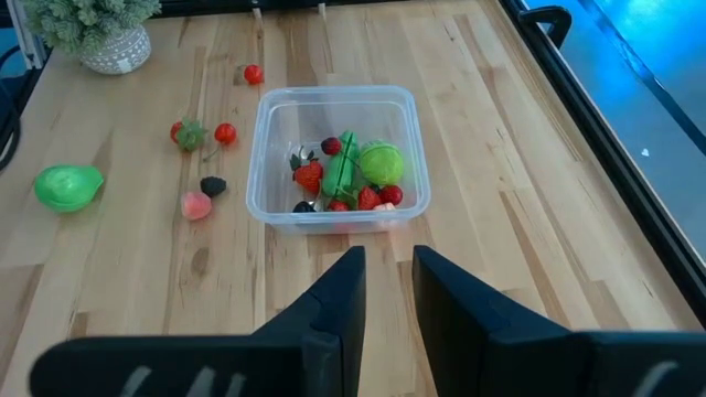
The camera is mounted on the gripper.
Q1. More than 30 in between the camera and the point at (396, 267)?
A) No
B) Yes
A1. A

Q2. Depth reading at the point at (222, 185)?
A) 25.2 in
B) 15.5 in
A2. B

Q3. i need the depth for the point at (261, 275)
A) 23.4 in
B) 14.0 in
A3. B

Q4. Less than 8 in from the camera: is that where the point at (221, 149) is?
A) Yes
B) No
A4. B

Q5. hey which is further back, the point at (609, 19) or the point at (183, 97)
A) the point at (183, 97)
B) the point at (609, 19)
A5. B

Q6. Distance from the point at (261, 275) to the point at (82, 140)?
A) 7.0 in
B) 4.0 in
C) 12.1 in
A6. C

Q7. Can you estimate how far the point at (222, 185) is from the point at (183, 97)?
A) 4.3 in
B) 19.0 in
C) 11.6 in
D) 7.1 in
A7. D

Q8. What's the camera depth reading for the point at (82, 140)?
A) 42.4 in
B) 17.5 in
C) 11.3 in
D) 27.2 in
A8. B

